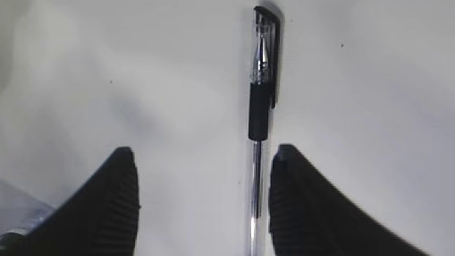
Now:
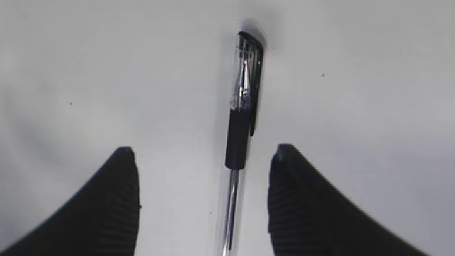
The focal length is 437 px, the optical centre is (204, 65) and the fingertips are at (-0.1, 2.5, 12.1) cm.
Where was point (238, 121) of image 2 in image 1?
[258, 94]
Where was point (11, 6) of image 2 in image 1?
out of view
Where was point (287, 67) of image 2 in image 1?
[305, 40]
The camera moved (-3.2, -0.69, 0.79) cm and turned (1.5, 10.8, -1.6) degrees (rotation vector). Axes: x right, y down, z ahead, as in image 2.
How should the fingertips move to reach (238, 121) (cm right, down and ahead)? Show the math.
Same point in image 1: (258, 94)
Lens distortion: small
With the camera's turn undone = (258, 94) rotated by (-1.5, -10.8, 1.6) degrees = (174, 106)
Shift in x = 174 − 238 = -64 px
Pixels from centre = 174 − 204 = -30 px
Depth = (focal length × move right − pixels from centre × move ahead) ÷ shift = (437 × (-3.2) − (-30) × 0.79) ÷ (-64) = (-1398.4 − (-23.7)) ÷ (-64) = -1374.7 ÷ (-64) = 21.5 cm
Right of the camera = (x − centre x) × depth ÷ focal length = (238 − 204) × 21.5 ÷ 437 = 1.7 cm
Down from the camera = (y − centre y) × depth ÷ focal length = (121 − 65) × 21.5 ÷ 437 = 2.8 cm
Offset = (right, down, depth) − fingertips = (1.7, 2.8, 21.5) − (-0.1, 2.5, 12.1) = (1.8, 0.3, 9.4) cm
Between the fingers? no
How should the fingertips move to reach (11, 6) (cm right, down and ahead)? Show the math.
Same point in image 1: out of view, so can't triangulate
Depth ≈ 24.2 cm
Right of the camera = (x − centre x) × depth ÷ focal length = (11 − 204) × 24.2 ÷ 437 = -10.7 cm
Down from the camera = (y − centre y) × depth ÷ focal length = (6 − 65) × 24.2 ÷ 437 = -3.3 cm
Offset = (right, down, depth) − fingertips = (-10.7, -3.3, 24.2) − (-0.1, 2.5, 12.1) = (-10.6, -5.8, 12.1) cm
Between the fingers? no
